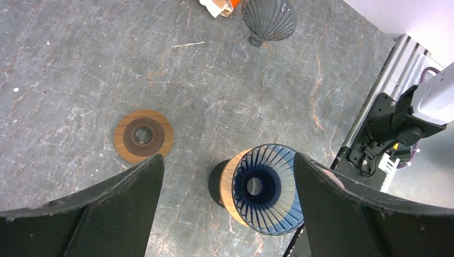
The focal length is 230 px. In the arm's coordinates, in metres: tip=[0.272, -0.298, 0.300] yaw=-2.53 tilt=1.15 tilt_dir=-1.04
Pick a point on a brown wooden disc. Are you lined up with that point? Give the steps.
Brown wooden disc: pixel (147, 120)
Going straight down, the gripper lands at: (199, 179)
Offset right in the image ≈ -0.097 m
Offset up in the image ≈ 0.101 m
Image right, in the arm's axes = (cos(yaw), sin(yaw)) = (cos(-2.53), sin(-2.53)) = (-0.819, -0.574)
Image up, in the arm's axes = (-sin(yaw), cos(yaw)) = (0.574, -0.819)
Move = offset right * image right + offset up * image up = -0.097 * (-0.819, -0.574) + 0.101 * (0.574, -0.819) = (0.137, -0.027) m
New position = tip + move = (0.272, -0.298) + (0.137, -0.027) = (0.409, -0.325) m
Distance to move = sqrt(0.137^2 + (-0.027)^2) = 0.140 m
Lined up (within 0.02 m)? 0.140 >= 0.02, so no
